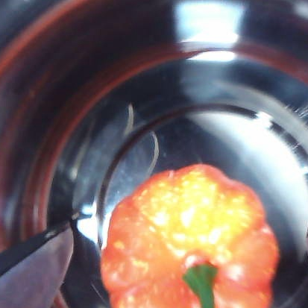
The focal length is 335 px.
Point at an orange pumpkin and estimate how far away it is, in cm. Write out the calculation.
Location: (189, 241)
Opposite edges: (101, 258), (277, 248)
Apparent size = √((277 − 101)² + (258 − 248)²) = 176 px
Real size ≈ 7.2 cm
Distance from the camera = focal length × real size / apparent size = 335 × 7.2 / 176 = 13.7 cm
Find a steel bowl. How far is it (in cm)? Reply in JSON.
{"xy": [259, 76], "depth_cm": 19.1}
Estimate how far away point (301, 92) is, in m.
0.189
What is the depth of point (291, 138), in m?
0.213
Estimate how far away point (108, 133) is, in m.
0.195
